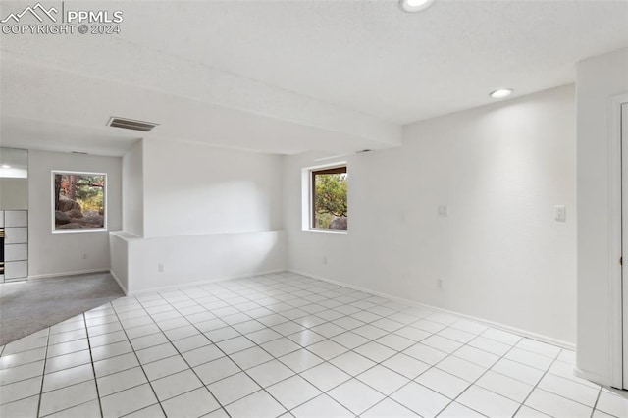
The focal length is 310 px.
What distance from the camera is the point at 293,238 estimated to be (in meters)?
6.19

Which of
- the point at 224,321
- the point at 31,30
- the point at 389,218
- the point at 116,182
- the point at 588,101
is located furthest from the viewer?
the point at 116,182

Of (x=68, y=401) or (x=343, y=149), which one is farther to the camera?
(x=343, y=149)

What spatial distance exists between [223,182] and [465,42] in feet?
14.8

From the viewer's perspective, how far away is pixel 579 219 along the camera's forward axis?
8.02 ft

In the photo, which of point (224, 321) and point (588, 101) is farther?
point (224, 321)

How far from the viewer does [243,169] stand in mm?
5953

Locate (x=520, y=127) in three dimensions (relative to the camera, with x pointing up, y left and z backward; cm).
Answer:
(83, -210, -315)

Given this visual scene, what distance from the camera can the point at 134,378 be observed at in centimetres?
235

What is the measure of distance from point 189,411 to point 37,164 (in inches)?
240

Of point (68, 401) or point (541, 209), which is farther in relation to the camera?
point (541, 209)

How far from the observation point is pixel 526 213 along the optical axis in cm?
311

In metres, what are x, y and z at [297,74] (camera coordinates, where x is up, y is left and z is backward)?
(1.15, 0.14, -2.64)

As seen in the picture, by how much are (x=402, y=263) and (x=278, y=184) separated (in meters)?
3.20

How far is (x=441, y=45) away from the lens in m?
2.19

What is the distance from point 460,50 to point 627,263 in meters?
1.97

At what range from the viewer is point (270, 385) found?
2266 millimetres

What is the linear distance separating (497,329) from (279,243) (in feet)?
13.2

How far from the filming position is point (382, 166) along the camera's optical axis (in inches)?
178

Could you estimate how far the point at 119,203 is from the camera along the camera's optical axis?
6.61 meters

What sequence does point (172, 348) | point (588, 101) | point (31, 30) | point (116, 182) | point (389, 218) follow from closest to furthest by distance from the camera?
point (31, 30), point (588, 101), point (172, 348), point (389, 218), point (116, 182)

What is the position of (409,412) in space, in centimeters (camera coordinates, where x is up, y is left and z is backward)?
(-130, -61, -197)

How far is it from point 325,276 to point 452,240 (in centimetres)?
243
